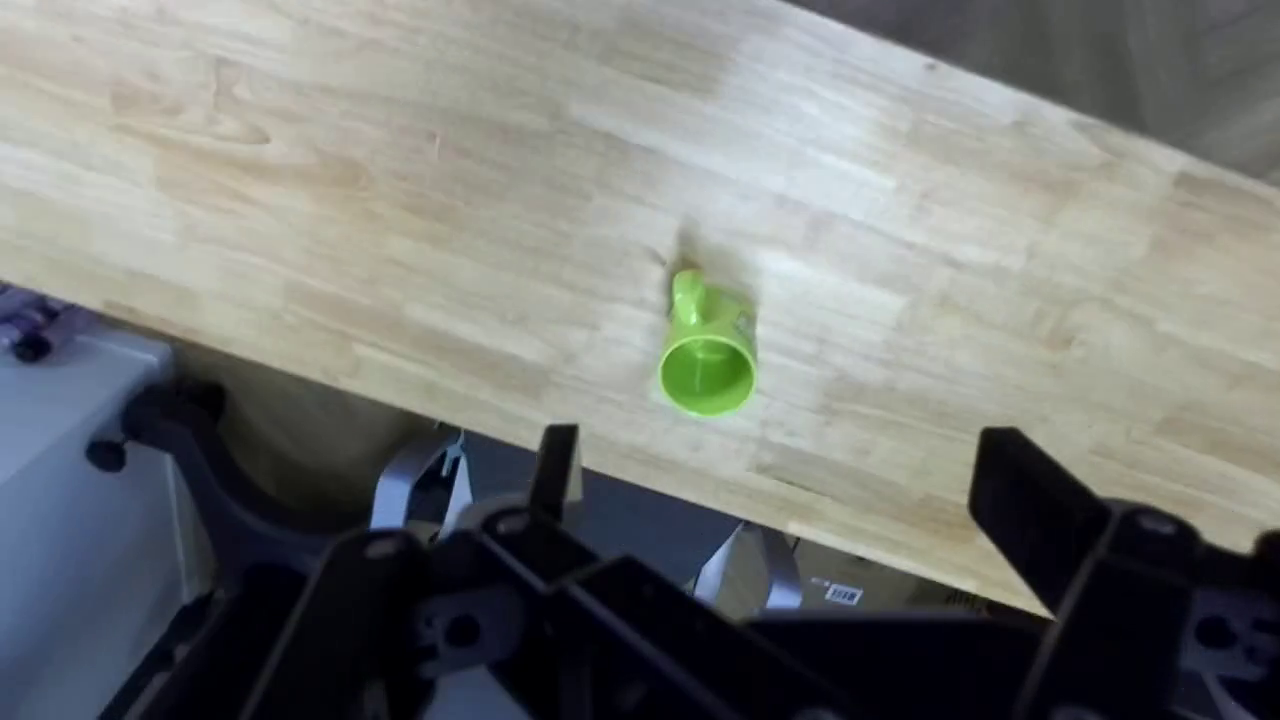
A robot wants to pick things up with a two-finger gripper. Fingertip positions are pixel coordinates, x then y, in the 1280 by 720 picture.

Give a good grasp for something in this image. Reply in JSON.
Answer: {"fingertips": [[660, 338], [762, 355]]}

